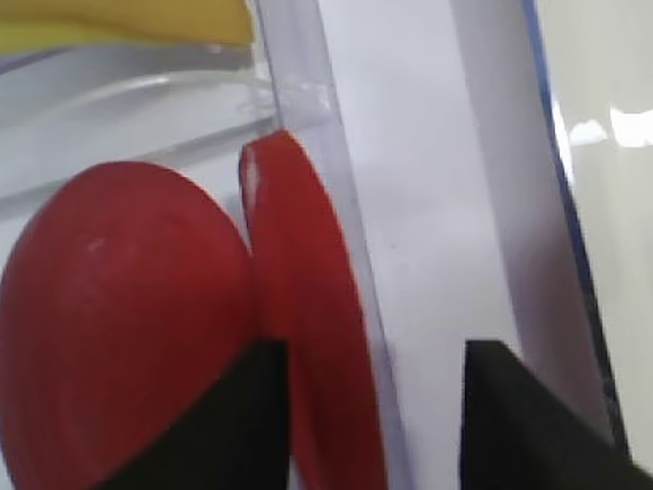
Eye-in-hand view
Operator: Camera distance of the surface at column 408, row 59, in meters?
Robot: Approx. 0.181 meters.
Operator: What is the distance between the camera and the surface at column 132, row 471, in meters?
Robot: Approx. 0.082 meters.
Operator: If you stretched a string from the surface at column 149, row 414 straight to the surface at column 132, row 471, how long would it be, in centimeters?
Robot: Approx. 7.1 centimeters.
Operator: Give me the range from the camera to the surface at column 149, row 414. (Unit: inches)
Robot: Approx. 5.9 inches.
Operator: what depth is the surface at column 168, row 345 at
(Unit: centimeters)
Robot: Approx. 15.9 centimeters.
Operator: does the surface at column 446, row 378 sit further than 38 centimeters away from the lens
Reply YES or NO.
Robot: NO.
